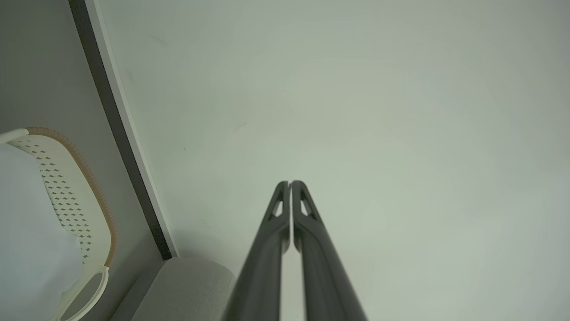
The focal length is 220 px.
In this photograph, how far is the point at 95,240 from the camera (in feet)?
1.406

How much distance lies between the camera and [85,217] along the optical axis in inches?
16.30

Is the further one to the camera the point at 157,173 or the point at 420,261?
the point at 420,261

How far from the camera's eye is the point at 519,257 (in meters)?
0.790

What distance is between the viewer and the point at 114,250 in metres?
0.432

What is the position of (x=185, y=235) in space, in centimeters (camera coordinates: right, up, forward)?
(-37.3, -24.6, 80.4)

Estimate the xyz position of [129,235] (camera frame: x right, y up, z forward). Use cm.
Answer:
(-49.9, -21.1, 68.2)

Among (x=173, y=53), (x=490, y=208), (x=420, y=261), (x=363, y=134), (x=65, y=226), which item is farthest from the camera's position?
(x=420, y=261)

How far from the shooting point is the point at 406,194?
27.29 inches

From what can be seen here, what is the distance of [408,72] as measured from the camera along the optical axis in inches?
20.70

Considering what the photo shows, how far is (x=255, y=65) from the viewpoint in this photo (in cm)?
52.6

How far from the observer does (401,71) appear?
1.723ft

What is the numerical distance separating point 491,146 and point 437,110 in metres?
0.213

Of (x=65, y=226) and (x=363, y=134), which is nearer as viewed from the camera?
(x=65, y=226)

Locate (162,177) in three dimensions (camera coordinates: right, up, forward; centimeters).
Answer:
(-38.8, -2.4, 68.3)

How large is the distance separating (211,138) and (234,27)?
284 mm

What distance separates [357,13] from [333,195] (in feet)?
1.597

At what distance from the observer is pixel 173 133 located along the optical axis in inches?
24.08

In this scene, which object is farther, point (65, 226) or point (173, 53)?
point (173, 53)

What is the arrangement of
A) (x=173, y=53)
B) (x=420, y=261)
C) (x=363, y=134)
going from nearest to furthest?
1. (x=173, y=53)
2. (x=363, y=134)
3. (x=420, y=261)

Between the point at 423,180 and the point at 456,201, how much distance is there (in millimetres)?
154

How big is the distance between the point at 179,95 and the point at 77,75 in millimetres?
231

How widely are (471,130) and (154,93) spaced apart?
86.4cm
